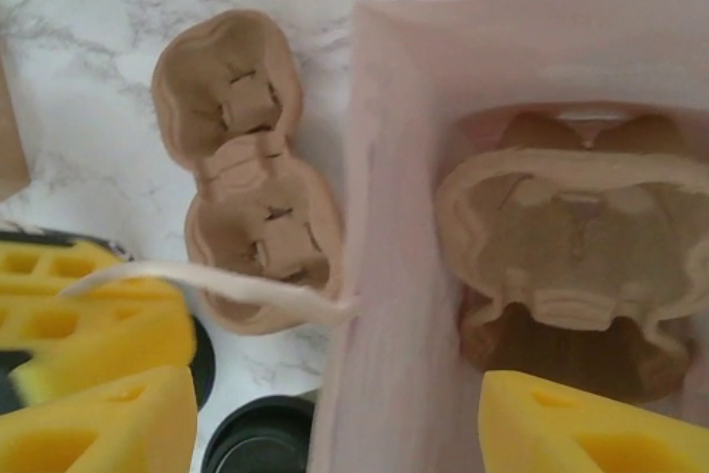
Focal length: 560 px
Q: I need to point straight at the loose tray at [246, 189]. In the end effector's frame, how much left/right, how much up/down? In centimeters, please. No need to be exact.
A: Go 6 centimeters left and 9 centimeters down.
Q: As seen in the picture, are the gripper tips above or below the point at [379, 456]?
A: In the picture, the gripper tips are above the point at [379, 456].
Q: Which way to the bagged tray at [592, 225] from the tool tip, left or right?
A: From what I can see, right.
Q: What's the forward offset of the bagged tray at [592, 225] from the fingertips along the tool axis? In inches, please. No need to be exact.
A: Roughly 6 inches ahead of the tips.
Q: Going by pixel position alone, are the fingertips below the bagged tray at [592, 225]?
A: Yes.
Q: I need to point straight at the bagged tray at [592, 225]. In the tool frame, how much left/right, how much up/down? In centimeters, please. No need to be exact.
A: Move 11 centimeters right and 5 centimeters down.
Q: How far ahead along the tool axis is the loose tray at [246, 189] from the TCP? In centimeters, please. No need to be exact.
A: Roughly 26 centimeters.
